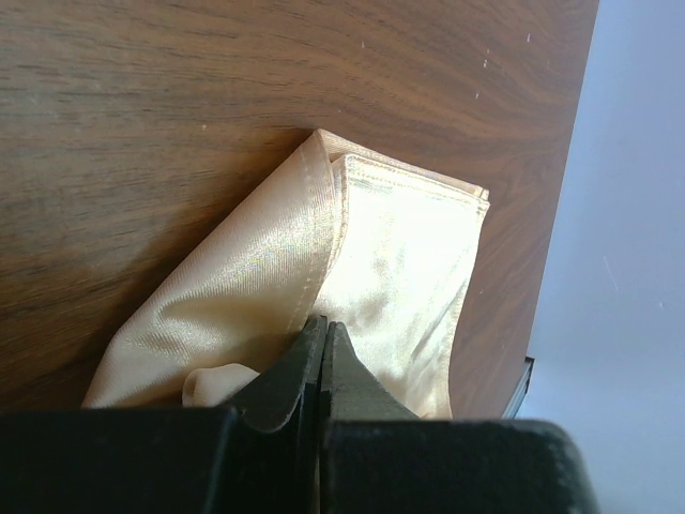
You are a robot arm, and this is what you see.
The estimated depth of the point at (x=94, y=482) from the camera is 30 mm.
Ranking the point at (x=481, y=93) and the point at (x=81, y=137) by depth, the farther comes out as the point at (x=481, y=93).
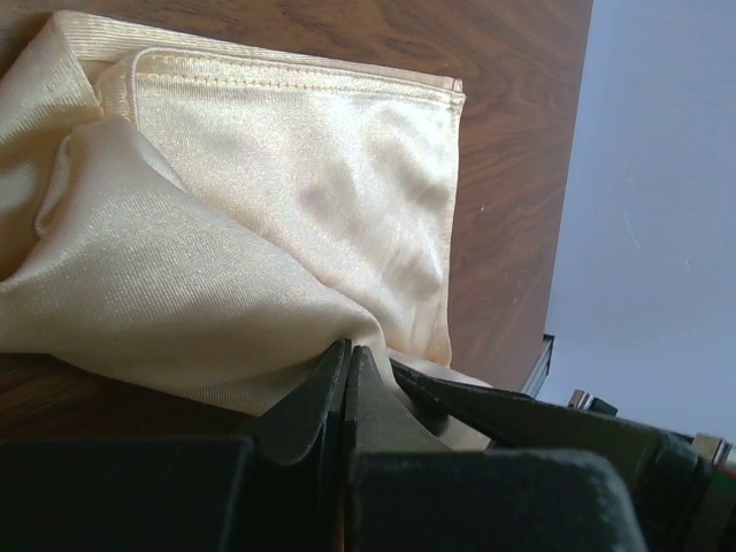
The estimated depth of the point at (x=296, y=268) from the camera is 134 mm.
Ranking the point at (x=458, y=110) and the point at (x=207, y=350) by depth, the farther comes out as the point at (x=458, y=110).
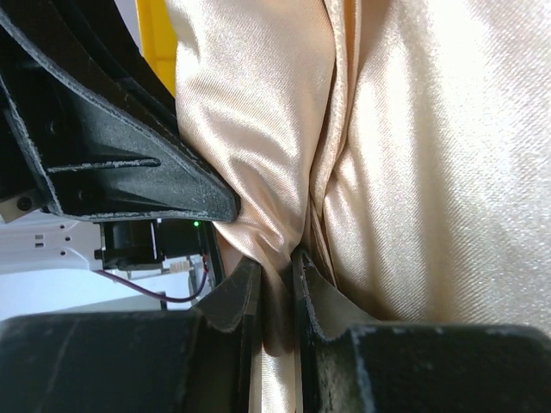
The estimated depth of the point at (x=299, y=131) from the camera is 115 mm.
Ranking the point at (x=401, y=244) and the point at (x=166, y=114) by depth, the farther comes out as the point at (x=166, y=114).
